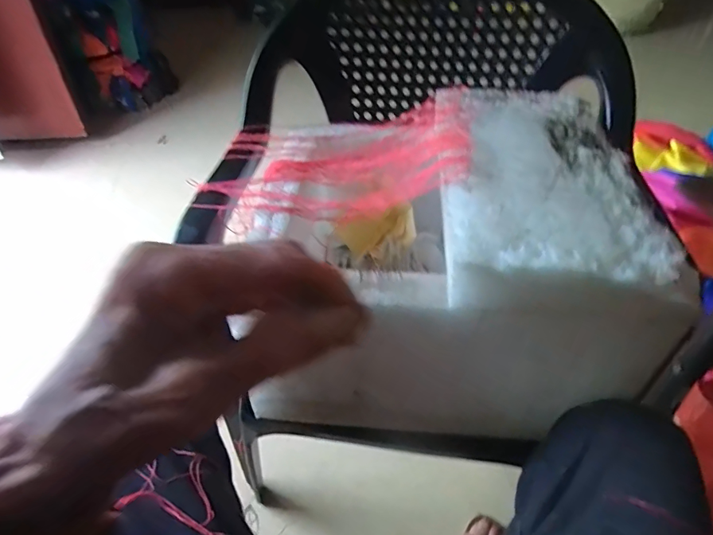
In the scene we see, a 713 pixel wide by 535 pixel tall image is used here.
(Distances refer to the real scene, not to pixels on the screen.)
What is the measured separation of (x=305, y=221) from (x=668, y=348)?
30.6 centimetres

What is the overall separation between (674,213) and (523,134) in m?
0.708

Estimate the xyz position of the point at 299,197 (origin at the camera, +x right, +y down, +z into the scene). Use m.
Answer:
(-0.056, -0.068, 0.442)

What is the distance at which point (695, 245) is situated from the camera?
0.894m

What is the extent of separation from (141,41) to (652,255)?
1.876 m

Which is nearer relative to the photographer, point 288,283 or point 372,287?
point 288,283

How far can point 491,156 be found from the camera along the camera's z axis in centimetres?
39.3

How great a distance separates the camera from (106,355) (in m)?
0.131

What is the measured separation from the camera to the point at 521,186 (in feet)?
1.197

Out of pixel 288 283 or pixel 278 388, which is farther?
pixel 278 388

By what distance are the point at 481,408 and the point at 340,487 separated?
407 millimetres

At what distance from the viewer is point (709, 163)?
1082mm

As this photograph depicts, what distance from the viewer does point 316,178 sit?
46.1 cm

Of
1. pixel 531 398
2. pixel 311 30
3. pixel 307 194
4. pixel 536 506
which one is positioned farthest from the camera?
pixel 311 30

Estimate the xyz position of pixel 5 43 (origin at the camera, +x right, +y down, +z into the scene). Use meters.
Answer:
(-1.150, -0.732, 1.454)

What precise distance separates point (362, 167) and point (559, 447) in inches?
12.00

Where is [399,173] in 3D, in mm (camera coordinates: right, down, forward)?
(40, -89, 425)

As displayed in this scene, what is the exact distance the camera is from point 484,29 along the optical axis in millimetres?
546

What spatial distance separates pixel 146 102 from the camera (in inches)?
71.10

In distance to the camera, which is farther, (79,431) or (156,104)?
(156,104)

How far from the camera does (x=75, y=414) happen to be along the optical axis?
0.419 feet

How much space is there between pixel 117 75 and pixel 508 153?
1.703 m

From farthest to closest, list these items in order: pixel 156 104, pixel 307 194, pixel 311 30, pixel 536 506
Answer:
pixel 156 104, pixel 311 30, pixel 307 194, pixel 536 506
